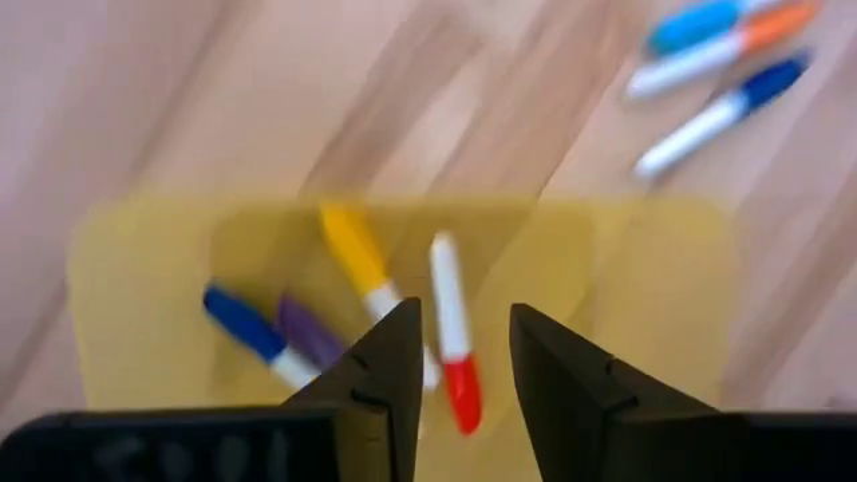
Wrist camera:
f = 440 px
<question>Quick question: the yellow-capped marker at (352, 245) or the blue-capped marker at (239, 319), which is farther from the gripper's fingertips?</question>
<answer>blue-capped marker</answer>
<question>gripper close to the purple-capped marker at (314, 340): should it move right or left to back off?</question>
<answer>right</answer>
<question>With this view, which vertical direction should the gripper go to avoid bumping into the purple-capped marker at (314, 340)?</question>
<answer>up</answer>
